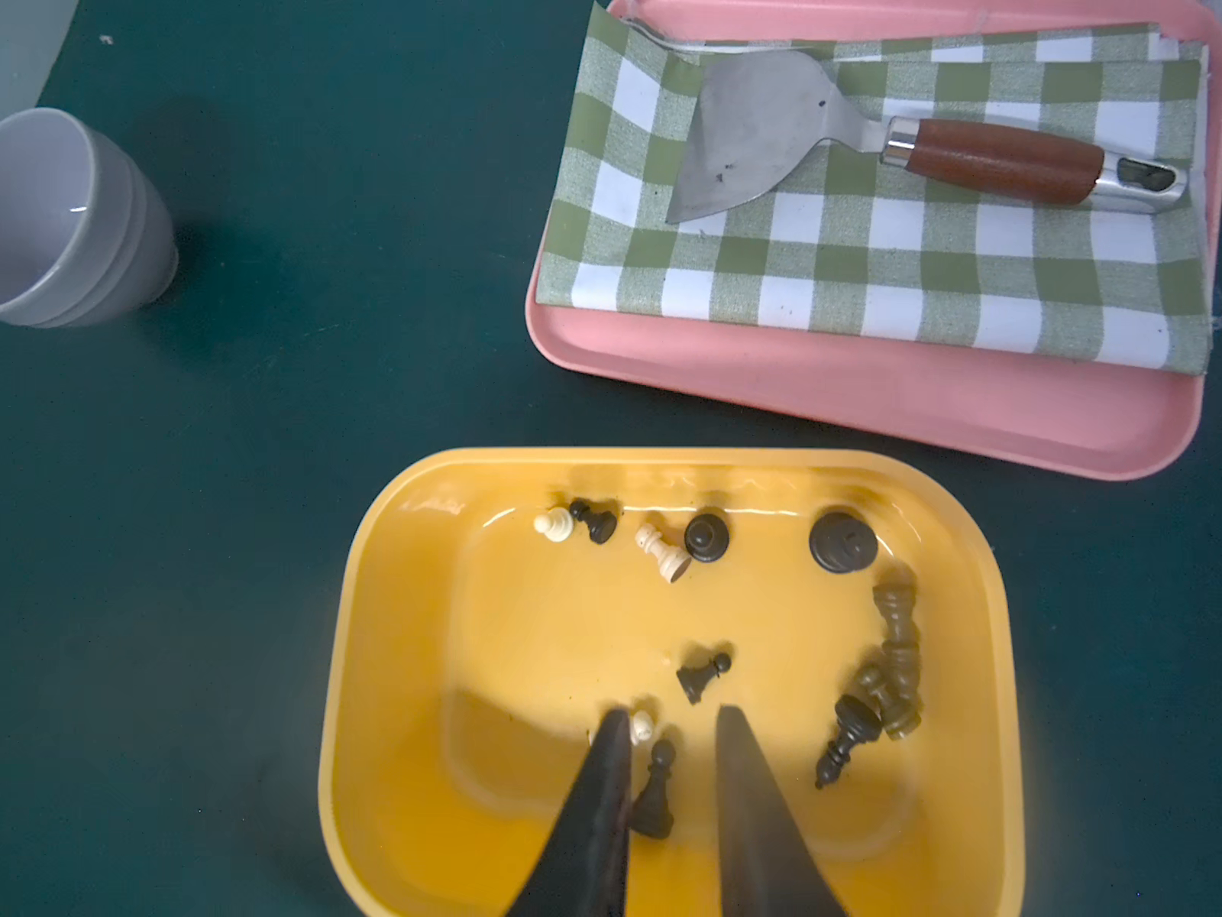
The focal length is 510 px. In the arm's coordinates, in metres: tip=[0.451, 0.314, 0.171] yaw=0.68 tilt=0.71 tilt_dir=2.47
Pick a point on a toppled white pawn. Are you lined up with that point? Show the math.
Toppled white pawn: pixel (674, 558)
Where the gripper would land, going straight down: (717, 645)
Gap right in the image ≈ -0.019 m
Gap up in the image ≈ 0.036 m
Image right, in the arm's axes = (cos(yaw), sin(yaw)) = (cos(0.68), sin(0.68)) = (0.778, 0.629)
Image up, in the arm's axes = (-sin(yaw), cos(yaw)) = (-0.629, 0.778)
Move = gap right × image right + gap up × image up = -0.019 × (0.778, 0.629) + 0.036 × (-0.629, 0.778) = (-0.037, 0.016) m
Target = tip + move = (0.451, 0.314) + (-0.037, 0.016) = (0.414, 0.330) m
Distance to move = √((-0.037)² + 0.016²) = 0.040 m
Lined up (within 0.02 m)? 0.040 ≥ 0.02, so no
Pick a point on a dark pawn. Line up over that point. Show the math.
Dark pawn: pixel (648, 810)
Where the gripper would land, going straight down: (717, 645)
Gap right in the image ≈ -0.030 m
Gap up in the image ≈ -0.062 m
Image right, in the arm's axes = (cos(yaw), sin(yaw)) = (cos(0.68), sin(0.68)) = (0.778, 0.629)
Image up, in the arm's axes = (-sin(yaw), cos(yaw)) = (-0.629, 0.778)
Move = gap right × image right + gap up × image up = -0.030 × (0.778, 0.629) + (-0.062) × (-0.629, 0.778) = (0.016, -0.067) m
Target = tip + move = (0.451, 0.314) + (0.016, -0.067) = (0.467, 0.247) m
Distance to move = √(0.016² + (-0.067)²) = 0.069 m
Lined up before the move (within 0.02 m)? 0.069 ≥ 0.02, so no
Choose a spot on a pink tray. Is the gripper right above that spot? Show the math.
Pink tray: pixel (1101, 422)
Where the gripper would land, going straight down: (717, 645)
Gap right in the image ≈ 0.167 m
Gap up in the image ≈ 0.090 m
Image right, in the arm's axes = (cos(yaw), sin(yaw)) = (cos(0.68), sin(0.68)) = (0.778, 0.629)
Image up, in the arm's axes = (-sin(yaw), cos(yaw)) = (-0.629, 0.778)
Move = gap right × image right + gap up × image up = 0.167 × (0.778, 0.629) + 0.090 × (-0.629, 0.778) = (0.073, 0.175) m
Target = tip + move = (0.451, 0.314) + (0.073, 0.175) = (0.524, 0.489) m
Distance to move = √(0.073² + 0.175²) = 0.190 m
Lined up (within 0.02 m)? 0.190 ≥ 0.02, so no
